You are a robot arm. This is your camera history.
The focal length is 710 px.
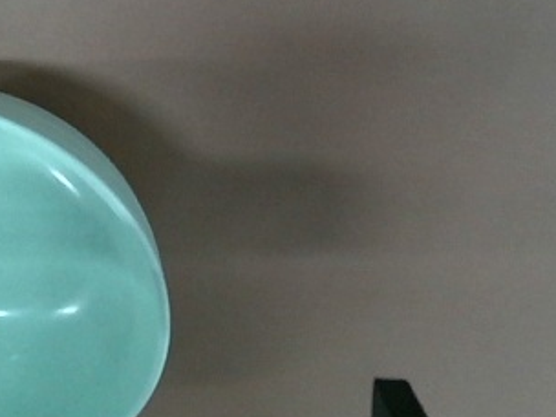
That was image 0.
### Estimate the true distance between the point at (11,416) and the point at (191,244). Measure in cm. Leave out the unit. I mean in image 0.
8.5

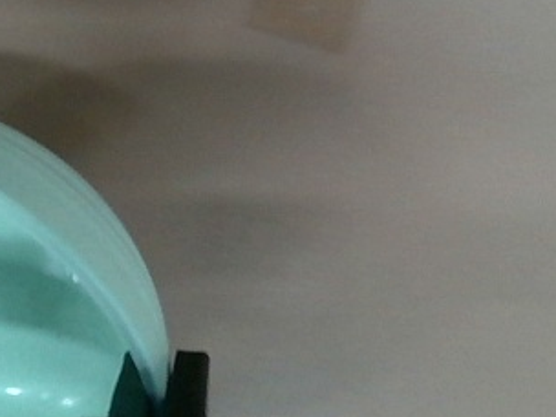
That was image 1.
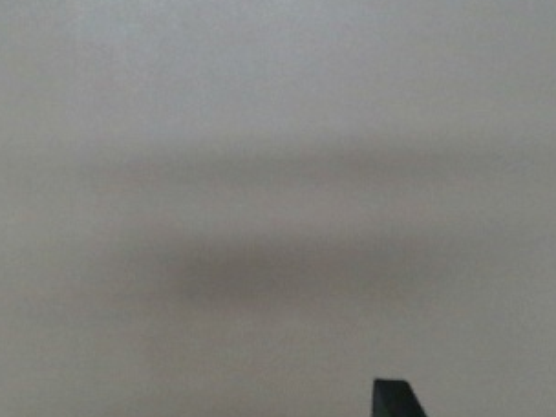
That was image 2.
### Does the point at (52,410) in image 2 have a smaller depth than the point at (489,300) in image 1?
No

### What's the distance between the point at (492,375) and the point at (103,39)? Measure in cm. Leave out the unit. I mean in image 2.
40.5

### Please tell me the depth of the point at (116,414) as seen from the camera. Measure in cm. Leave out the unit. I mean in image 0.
22.3

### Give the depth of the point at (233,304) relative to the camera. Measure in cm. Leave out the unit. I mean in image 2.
57.1

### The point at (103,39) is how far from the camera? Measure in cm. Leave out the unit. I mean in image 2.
51.6

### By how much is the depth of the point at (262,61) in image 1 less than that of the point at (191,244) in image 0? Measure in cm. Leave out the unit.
5.6

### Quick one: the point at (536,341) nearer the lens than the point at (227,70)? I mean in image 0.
No

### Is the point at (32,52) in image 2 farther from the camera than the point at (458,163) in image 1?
Yes

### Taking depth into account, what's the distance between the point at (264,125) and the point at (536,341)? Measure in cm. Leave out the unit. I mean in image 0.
13.8

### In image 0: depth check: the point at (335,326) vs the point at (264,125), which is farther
point at (335,326)

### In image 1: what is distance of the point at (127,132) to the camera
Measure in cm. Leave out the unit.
20.8

